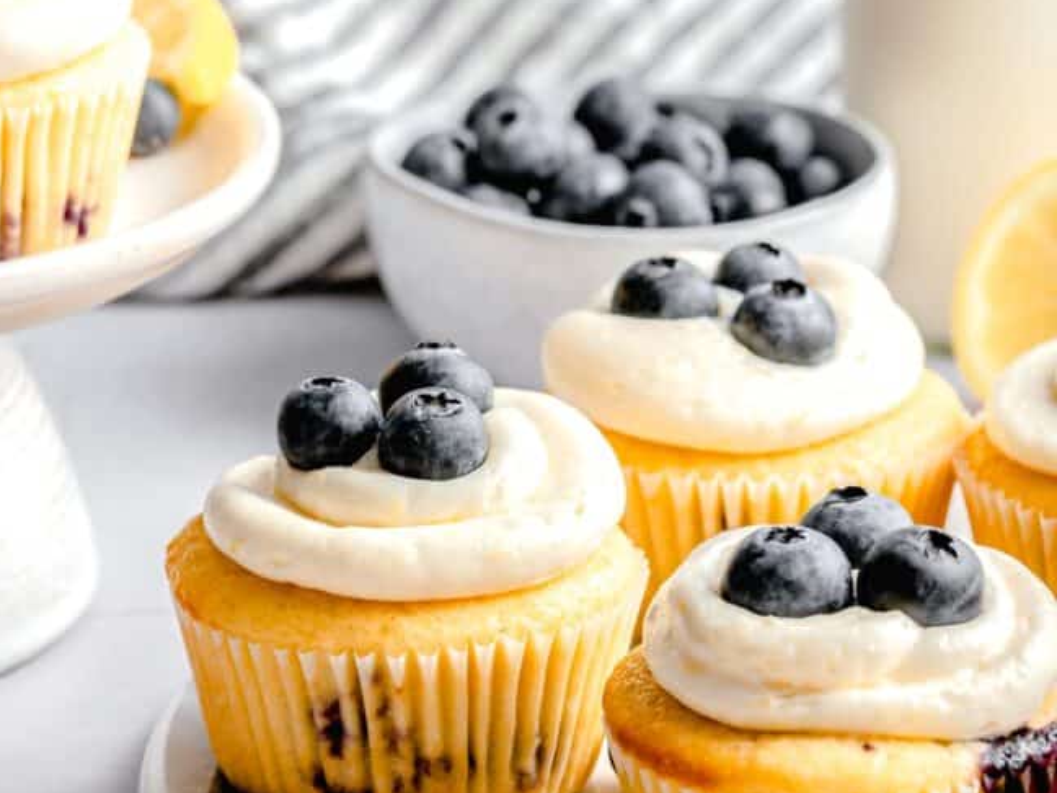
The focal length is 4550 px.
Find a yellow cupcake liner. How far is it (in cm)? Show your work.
Location: (411, 722)
Opposite edges: (209, 733), (596, 713)
Apparent span = √((596 − 209)² + (733 − 713)²) = 388 px
True span ≈ 5.8 cm
Distance = focal length × true span ÷ apparent span = 4550 × 5.8 ÷ 388 = 68.0 cm
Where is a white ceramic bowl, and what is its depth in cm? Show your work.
Location: (576, 261)
Opposite edges: (380, 265), (897, 194)
Apparent span = √((897 − 380)² + (265 − 194)²) = 522 px
True span ≈ 9.6 cm
Distance = focal length × true span ÷ apparent span = 4550 × 9.6 ÷ 522 = 83.7 cm
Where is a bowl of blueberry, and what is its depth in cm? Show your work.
Location: (604, 198)
Opposite edges: (369, 234), (893, 159)
Apparent span = √((893 − 369)² + (234 − 159)²) = 529 px
True span ≈ 9.9 cm
Distance = focal length × true span ÷ apparent span = 4550 × 9.9 ÷ 529 = 85.2 cm
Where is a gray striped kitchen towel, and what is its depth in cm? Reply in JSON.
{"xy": [475, 39], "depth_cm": 96.6}
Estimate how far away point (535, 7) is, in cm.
97.0
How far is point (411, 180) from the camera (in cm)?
85.2
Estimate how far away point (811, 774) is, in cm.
63.8
